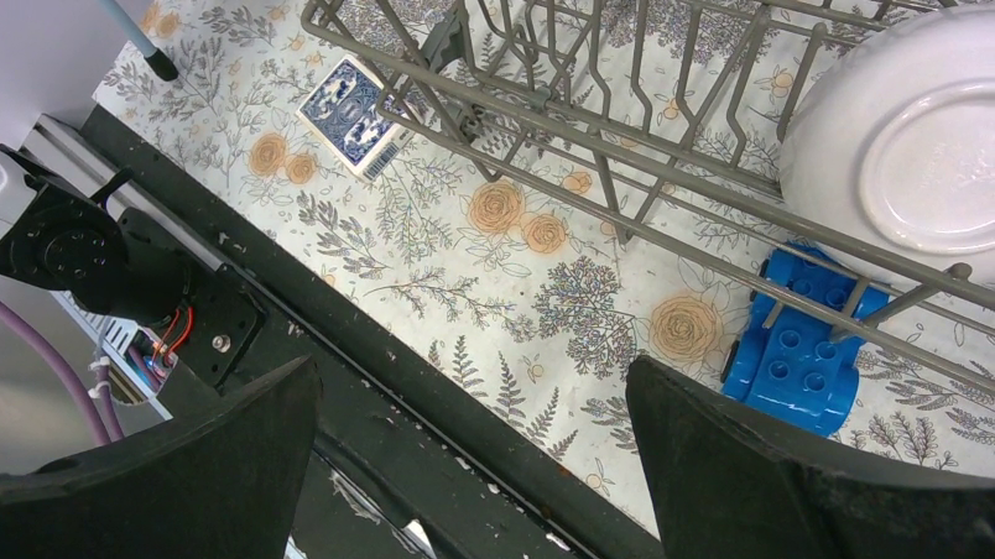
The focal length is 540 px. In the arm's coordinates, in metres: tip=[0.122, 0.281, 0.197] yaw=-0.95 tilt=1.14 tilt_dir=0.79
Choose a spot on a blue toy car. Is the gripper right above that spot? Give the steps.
Blue toy car: at (788, 374)
Spot straight below the gripper: (588, 402)
Error right in the image ≈ 0.102 m
Error up in the image ≈ 0.009 m
Image right, in the arm's axes = (cos(yaw), sin(yaw)) = (cos(-0.95), sin(-0.95)) = (0.582, -0.813)
Image up, in the arm's axes = (-sin(yaw), cos(yaw)) = (0.813, 0.582)
Move = error right * image right + error up * image up = 0.102 * (0.582, -0.813) + 0.009 * (0.813, 0.582) = (0.067, -0.078) m
Goal = tip + move = (0.122, 0.281) + (0.067, -0.078) = (0.189, 0.203) m
Length of the move = sqrt(0.067^2 + (-0.078)^2) = 0.103 m
Lined up (within 0.02 m)? 0.103 >= 0.02, so no
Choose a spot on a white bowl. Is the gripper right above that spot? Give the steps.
White bowl: at (887, 153)
Spot straight below the gripper: (588, 402)
Error right in the image ≈ 0.132 m
Error up in the image ≈ 0.079 m
Image right, in the arm's axes = (cos(yaw), sin(yaw)) = (cos(-0.95), sin(-0.95)) = (0.582, -0.813)
Image up, in the arm's axes = (-sin(yaw), cos(yaw)) = (0.813, 0.582)
Move = error right * image right + error up * image up = 0.132 * (0.582, -0.813) + 0.079 * (0.813, 0.582) = (0.141, -0.061) m
Goal = tip + move = (0.122, 0.281) + (0.141, -0.061) = (0.263, 0.220) m
Length of the move = sqrt(0.141^2 + (-0.061)^2) = 0.154 m
Lined up (within 0.02 m)? 0.154 >= 0.02, so no
